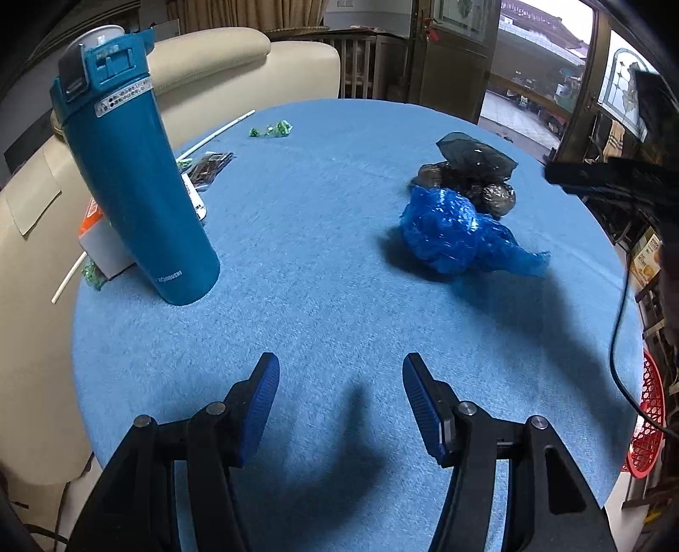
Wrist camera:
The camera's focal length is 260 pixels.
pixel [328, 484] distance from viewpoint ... 0.13 meters
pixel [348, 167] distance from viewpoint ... 0.34 meters
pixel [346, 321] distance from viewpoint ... 0.20 meters
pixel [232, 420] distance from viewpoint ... 0.07 meters
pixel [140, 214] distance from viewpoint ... 0.13 meters
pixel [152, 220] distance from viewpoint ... 0.14 meters
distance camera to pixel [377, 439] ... 0.15 meters
